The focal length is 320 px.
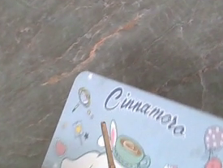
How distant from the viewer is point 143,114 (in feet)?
0.852

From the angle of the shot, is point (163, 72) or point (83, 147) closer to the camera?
point (83, 147)

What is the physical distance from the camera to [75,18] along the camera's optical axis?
45.9 centimetres

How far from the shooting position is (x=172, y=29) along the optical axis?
0.353 m

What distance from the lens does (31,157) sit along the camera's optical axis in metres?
0.443

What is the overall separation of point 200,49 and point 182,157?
137 millimetres

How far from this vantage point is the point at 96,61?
1.350ft

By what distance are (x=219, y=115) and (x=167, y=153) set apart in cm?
8.6

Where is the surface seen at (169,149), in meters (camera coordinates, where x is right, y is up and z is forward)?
(0.044, -0.050, 0.238)

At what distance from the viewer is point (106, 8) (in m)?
0.426

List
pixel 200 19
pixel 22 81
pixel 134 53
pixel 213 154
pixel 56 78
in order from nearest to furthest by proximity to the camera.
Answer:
pixel 213 154
pixel 200 19
pixel 134 53
pixel 56 78
pixel 22 81

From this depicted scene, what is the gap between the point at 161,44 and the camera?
1.170 ft

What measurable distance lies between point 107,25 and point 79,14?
61 mm

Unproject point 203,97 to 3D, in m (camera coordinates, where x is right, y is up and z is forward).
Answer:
(0.091, -0.014, 0.310)

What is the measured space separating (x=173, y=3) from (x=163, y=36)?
0.040 meters

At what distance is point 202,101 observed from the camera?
1.017ft

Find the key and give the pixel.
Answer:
(111,162)

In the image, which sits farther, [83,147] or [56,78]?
[56,78]
